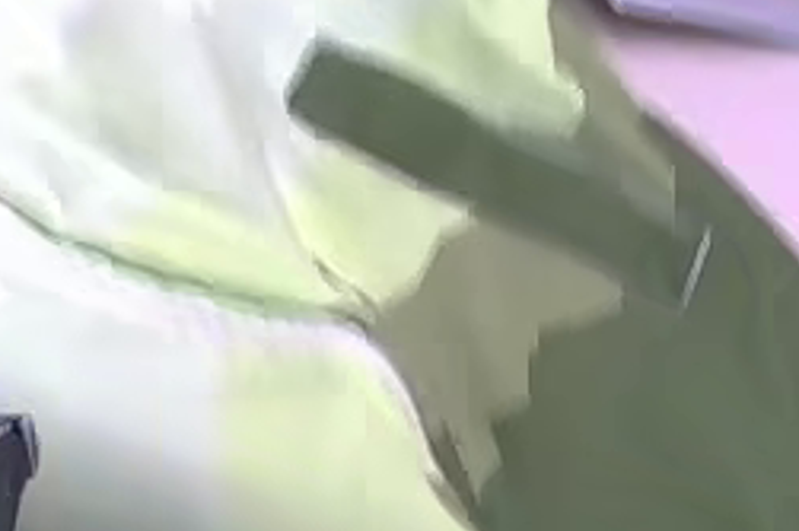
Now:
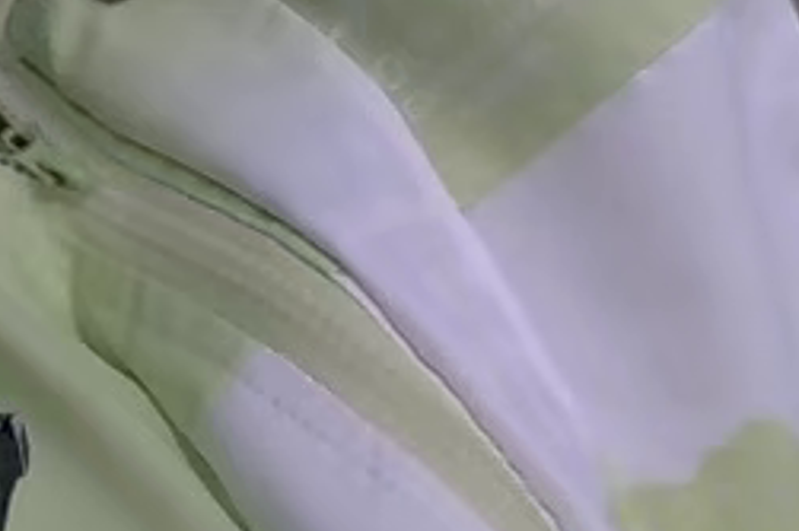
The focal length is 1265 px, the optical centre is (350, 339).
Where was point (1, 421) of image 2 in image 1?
on the gripper
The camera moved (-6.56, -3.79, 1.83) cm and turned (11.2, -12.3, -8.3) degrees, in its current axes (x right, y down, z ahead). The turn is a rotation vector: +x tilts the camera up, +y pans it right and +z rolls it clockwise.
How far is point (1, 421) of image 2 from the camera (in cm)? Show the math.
Match in image 1: it moves with the camera, so can't triangulate
Estimated depth ≈ 10.0 cm
